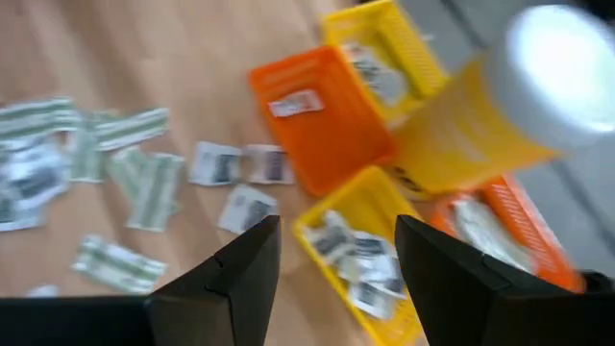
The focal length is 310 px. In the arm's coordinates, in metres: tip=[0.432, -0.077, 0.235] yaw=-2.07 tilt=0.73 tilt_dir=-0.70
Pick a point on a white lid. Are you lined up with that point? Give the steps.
White lid: pixel (550, 63)
Going straight down, the gripper lands at: (283, 266)
Offset right in the picture ≈ 0.158 m
Offset up in the picture ≈ 0.120 m
Picture right, in the arm's axes = (cos(yaw), sin(yaw)) = (cos(-2.07), sin(-2.07)) = (-0.479, -0.878)
Picture up, in the arm's axes = (-sin(yaw), cos(yaw)) = (0.878, -0.479)
Move = offset right × picture right + offset up × picture up = 0.158 × (-0.479, -0.878) + 0.120 × (0.878, -0.479) = (0.030, -0.196) m
Goal = tip + move = (0.432, -0.077) + (0.030, -0.196) = (0.462, -0.273) m
Length of the move = √(0.030² + (-0.196)²) = 0.198 m
Lined up (within 0.02 m)? 0.198 ≥ 0.02, so no
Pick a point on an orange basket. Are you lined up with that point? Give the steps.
Orange basket: pixel (336, 139)
Going straight down, the gripper lands at: (283, 266)
Offset right in the picture ≈ 0.060 m
Offset up in the picture ≈ 0.153 m
Picture right, in the arm's axes = (cos(yaw), sin(yaw)) = (cos(-2.07), sin(-2.07)) = (-0.479, -0.878)
Picture up, in the arm's axes = (-sin(yaw), cos(yaw)) = (0.878, -0.479)
Move = offset right × picture right + offset up × picture up = 0.060 × (-0.479, -0.878) + 0.153 × (0.878, -0.479) = (0.106, -0.126) m
Goal = tip + move = (0.432, -0.077) + (0.106, -0.126) = (0.538, -0.203) m
Length of the move = √(0.106² + (-0.126)²) = 0.165 m
Lined up (within 0.02 m)? 0.165 ≥ 0.02, so no
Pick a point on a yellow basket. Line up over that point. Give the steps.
Yellow basket: pixel (368, 201)
Going straight down, the gripper lands at: (283, 266)
Offset right in the picture ≈ 0.096 m
Offset up in the picture ≈ 0.074 m
Picture right, in the arm's axes = (cos(yaw), sin(yaw)) = (cos(-2.07), sin(-2.07)) = (-0.479, -0.878)
Picture up, in the arm's axes = (-sin(yaw), cos(yaw)) = (0.878, -0.479)
Move = offset right × picture right + offset up × picture up = 0.096 × (-0.479, -0.878) + 0.074 × (0.878, -0.479) = (0.019, -0.120) m
Goal = tip + move = (0.432, -0.077) + (0.019, -0.120) = (0.451, -0.197) m
Length of the move = √(0.019² + (-0.120)²) = 0.121 m
Lined up already (within 0.02 m)? 0.121 ≥ 0.02, so no
